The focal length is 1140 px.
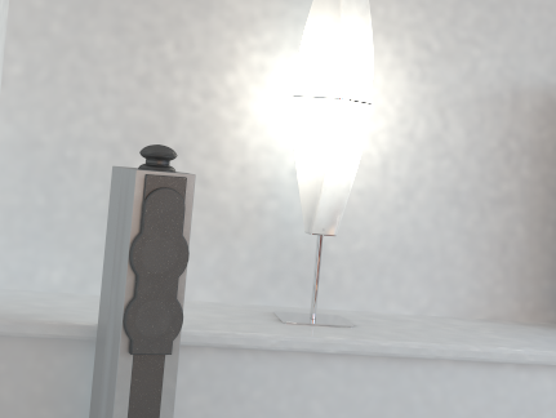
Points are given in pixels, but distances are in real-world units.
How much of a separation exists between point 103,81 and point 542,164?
1.63 m

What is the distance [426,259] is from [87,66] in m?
1.39

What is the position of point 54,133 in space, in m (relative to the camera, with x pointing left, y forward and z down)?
(0.76, 3.95, -0.26)

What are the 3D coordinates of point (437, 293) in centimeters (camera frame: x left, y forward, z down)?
(-59, 418, 31)

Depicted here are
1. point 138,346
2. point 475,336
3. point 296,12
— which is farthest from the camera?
point 296,12

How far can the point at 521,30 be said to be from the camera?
164 inches

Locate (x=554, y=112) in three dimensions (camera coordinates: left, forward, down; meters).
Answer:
(-1.03, 4.21, -0.36)

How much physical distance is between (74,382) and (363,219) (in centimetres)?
124

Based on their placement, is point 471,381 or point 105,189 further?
point 105,189

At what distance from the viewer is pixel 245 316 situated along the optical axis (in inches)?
148

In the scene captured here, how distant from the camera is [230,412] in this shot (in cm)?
349

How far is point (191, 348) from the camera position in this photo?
3.46 m

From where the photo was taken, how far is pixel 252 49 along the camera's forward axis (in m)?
4.03

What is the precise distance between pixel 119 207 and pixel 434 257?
57.2 inches

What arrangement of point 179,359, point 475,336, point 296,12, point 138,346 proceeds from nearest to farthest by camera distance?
point 138,346
point 179,359
point 475,336
point 296,12

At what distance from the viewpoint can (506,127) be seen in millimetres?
4186

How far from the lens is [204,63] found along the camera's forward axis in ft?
13.2

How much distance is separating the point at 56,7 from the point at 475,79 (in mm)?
1513

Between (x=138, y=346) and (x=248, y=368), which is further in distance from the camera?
(x=248, y=368)

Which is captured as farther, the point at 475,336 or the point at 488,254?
the point at 488,254

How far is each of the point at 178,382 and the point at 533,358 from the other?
1099 millimetres

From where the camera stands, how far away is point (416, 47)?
4.12 metres

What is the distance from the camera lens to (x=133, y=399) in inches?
122
